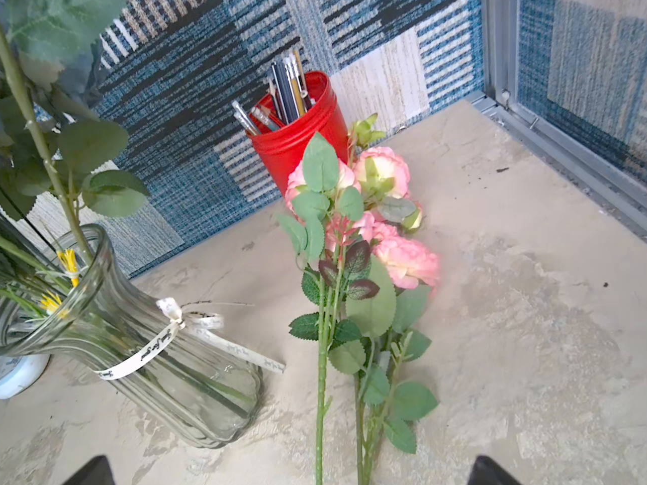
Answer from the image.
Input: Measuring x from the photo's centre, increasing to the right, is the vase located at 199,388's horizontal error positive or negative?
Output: negative
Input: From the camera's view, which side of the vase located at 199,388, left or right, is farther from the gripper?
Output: left
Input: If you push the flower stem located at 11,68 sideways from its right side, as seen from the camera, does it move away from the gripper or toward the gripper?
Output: away from the gripper
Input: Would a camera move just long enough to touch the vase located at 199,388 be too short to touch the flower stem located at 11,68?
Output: no
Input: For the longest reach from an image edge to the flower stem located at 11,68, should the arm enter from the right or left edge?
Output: right
